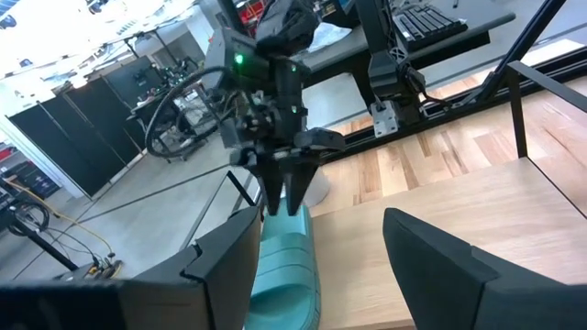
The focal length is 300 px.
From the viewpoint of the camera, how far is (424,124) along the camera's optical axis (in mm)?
624

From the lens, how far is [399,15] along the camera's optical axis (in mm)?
1126

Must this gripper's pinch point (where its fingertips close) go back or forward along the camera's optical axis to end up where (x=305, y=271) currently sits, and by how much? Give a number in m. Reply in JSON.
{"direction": "forward", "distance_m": 0.245}

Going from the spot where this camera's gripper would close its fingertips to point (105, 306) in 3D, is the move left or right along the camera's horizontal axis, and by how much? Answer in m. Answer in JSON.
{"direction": "left", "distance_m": 0.033}

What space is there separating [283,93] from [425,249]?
329 mm

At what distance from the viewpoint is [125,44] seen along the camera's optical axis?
4214 millimetres

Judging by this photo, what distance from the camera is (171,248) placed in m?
2.268

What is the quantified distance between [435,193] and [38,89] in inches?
199.16

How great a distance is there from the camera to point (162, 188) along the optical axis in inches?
137.27

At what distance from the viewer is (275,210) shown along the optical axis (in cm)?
40.7

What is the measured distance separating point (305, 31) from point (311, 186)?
0.970ft

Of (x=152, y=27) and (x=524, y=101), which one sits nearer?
(x=524, y=101)

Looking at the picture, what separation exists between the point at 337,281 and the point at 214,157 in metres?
3.329

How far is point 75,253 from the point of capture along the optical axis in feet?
9.811

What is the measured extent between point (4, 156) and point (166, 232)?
9.734ft

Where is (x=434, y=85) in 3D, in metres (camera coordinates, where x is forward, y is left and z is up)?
(0.759, -0.354, 0.211)

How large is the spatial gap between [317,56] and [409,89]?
0.498 metres

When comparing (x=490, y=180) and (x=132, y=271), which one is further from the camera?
(x=132, y=271)

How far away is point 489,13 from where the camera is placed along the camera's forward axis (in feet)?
2.667

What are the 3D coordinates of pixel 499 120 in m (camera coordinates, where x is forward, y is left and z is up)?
(0.540, -0.373, 0.087)

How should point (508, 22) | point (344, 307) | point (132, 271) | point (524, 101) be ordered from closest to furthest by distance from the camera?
point (344, 307) → point (524, 101) → point (508, 22) → point (132, 271)

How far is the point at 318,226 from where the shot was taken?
1.571 feet

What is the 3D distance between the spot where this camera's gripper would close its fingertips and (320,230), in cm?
37.0

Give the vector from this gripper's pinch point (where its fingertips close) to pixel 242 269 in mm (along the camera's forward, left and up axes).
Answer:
(-28, 25, -9)

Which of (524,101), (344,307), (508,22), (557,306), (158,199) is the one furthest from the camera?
(158,199)

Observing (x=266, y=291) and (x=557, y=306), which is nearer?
(x=557, y=306)

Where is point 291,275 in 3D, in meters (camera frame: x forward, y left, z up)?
(0.346, 0.006, -0.126)
